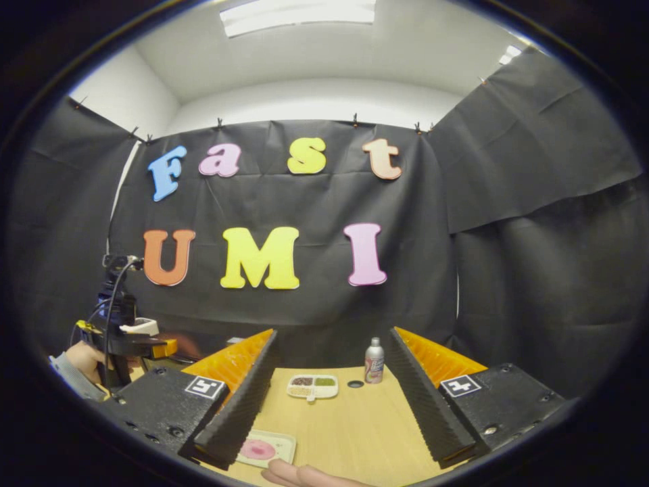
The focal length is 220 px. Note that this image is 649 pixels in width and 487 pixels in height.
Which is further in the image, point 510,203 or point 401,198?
point 401,198

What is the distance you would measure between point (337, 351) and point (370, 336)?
16.0cm

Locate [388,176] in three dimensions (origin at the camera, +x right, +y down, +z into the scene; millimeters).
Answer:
(312, -377, 985)

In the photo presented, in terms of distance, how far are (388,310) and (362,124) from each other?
115.1cm

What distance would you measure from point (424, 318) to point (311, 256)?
587 millimetres

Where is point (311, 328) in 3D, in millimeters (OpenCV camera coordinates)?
(-57, 403, 843)

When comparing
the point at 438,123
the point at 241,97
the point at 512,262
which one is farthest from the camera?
the point at 241,97

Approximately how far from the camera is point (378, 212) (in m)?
0.947

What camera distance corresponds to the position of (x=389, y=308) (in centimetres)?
85.9

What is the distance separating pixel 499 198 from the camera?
1.987ft

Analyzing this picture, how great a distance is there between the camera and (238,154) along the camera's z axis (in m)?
0.999

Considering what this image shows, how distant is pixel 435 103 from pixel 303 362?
225.2cm

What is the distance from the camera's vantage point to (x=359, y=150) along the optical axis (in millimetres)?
1038

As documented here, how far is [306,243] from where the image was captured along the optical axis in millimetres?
930

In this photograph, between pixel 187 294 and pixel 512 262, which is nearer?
pixel 512 262

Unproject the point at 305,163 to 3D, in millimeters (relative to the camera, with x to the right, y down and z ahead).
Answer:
(-97, -454, 1012)

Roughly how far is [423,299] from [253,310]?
28.95 inches

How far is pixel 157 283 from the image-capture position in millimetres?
810

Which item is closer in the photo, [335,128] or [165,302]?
[165,302]

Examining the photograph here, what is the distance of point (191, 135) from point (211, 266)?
92.1 centimetres

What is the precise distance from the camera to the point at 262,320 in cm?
84.4

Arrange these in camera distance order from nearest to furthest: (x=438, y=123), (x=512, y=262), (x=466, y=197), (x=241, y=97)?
(x=512, y=262) → (x=466, y=197) → (x=438, y=123) → (x=241, y=97)

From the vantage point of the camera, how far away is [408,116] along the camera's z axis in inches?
47.97
